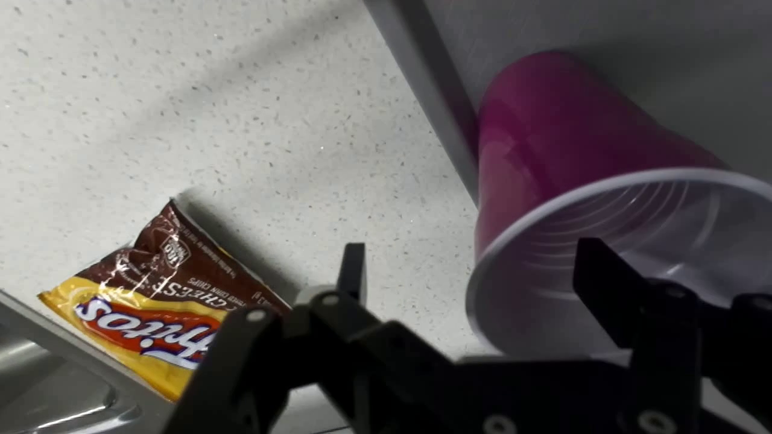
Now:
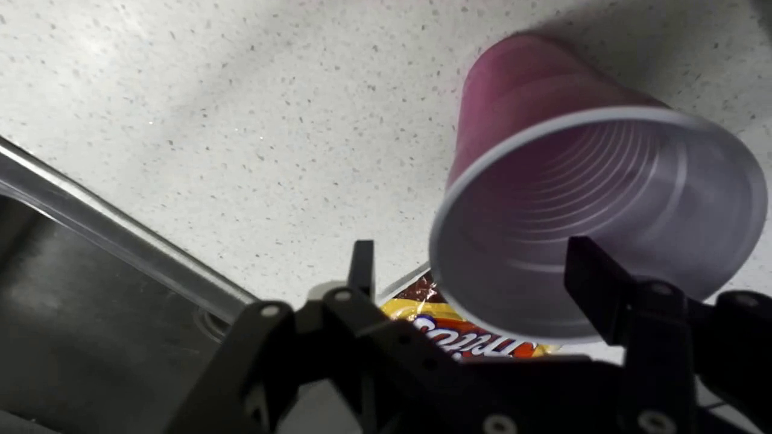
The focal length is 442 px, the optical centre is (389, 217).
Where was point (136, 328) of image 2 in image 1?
out of view
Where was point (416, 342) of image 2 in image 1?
on the gripper
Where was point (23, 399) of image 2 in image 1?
out of view
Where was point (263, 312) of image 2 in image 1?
on the gripper
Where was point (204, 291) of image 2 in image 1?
out of view
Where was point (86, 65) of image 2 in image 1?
out of view
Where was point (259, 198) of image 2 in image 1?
out of view
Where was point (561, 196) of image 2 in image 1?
moved
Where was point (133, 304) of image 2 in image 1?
out of view
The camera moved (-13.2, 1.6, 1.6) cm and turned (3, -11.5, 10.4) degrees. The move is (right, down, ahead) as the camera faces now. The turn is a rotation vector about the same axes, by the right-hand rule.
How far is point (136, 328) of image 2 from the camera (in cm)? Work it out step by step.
Same point in image 1: out of view, so can't triangulate
Depth by eye: about 54.9 cm
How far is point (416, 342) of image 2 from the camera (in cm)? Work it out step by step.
Same point in image 1: it moves with the camera, so can't triangulate
Depth by eye: about 9.5 cm
